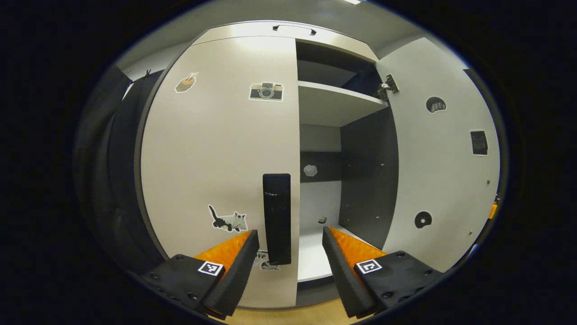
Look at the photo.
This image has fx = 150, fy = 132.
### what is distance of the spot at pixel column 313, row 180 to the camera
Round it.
The spot at pixel column 313, row 180 has a depth from the camera of 50 cm.

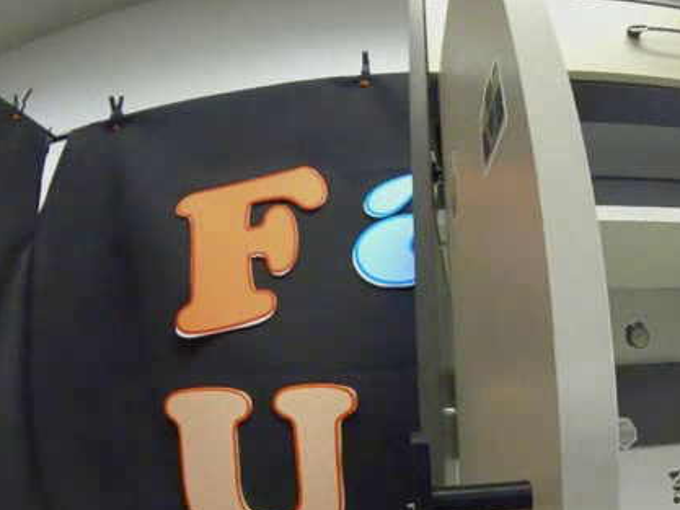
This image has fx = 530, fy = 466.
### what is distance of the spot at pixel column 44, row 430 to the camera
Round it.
The spot at pixel column 44, row 430 has a depth from the camera of 75 cm.

